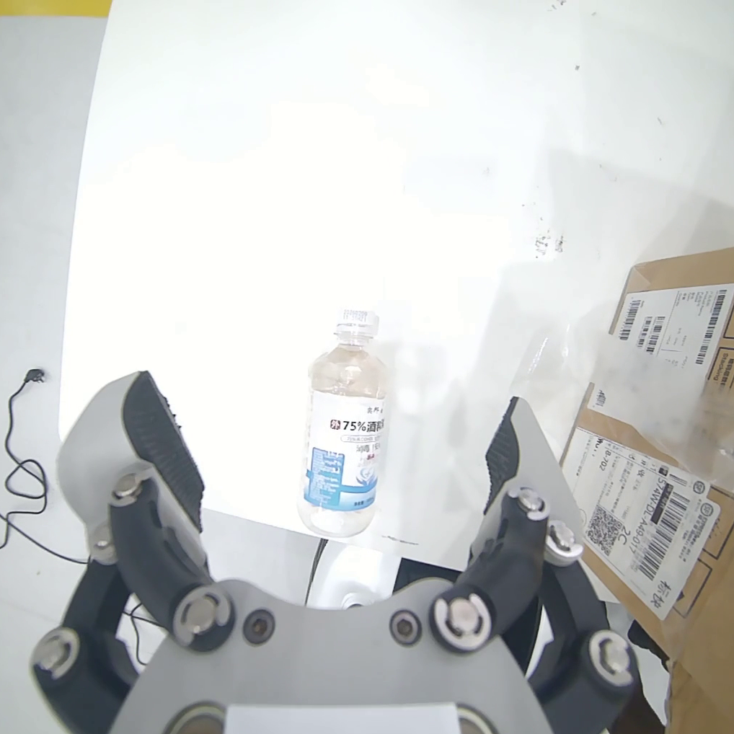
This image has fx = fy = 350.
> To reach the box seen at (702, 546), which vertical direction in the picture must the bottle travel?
down
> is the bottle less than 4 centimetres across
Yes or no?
no
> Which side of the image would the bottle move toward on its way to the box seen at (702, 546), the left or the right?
right
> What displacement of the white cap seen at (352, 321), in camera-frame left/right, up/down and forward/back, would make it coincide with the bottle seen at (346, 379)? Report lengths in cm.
0.5 centimetres left; 4.4 centimetres down; 0.4 centimetres back
